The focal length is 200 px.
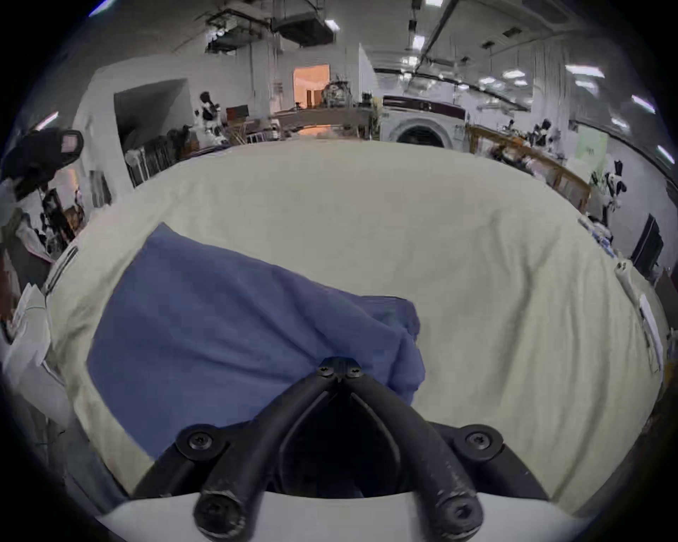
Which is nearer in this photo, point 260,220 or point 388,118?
point 260,220

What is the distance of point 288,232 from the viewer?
0.220 m

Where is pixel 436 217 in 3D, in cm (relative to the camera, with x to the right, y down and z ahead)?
(13.0, -7.2, 24.3)

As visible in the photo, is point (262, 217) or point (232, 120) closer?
point (262, 217)

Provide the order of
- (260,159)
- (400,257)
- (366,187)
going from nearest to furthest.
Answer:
(400,257)
(366,187)
(260,159)

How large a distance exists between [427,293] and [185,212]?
386 mm

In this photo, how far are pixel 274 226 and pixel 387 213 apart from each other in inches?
5.63

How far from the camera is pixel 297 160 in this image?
0.471 m

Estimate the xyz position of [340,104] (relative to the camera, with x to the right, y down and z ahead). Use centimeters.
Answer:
(0.9, -126.6, 119.0)

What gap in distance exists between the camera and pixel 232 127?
3.187 m

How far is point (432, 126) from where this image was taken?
1017 millimetres

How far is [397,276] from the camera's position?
17.3cm

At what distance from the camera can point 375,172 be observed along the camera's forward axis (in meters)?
0.377

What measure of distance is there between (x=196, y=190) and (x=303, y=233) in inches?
13.35

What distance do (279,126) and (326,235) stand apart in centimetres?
172.9

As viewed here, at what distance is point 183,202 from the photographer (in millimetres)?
313

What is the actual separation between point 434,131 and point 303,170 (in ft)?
3.984

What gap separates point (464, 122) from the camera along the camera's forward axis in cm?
92.2

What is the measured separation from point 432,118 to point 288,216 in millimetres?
1362

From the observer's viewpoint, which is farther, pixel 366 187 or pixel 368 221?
pixel 366 187

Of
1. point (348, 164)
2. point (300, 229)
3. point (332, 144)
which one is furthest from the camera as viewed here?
point (332, 144)

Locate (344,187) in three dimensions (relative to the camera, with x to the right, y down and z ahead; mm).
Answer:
(9, -137, 311)

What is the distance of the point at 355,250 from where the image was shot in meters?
0.196
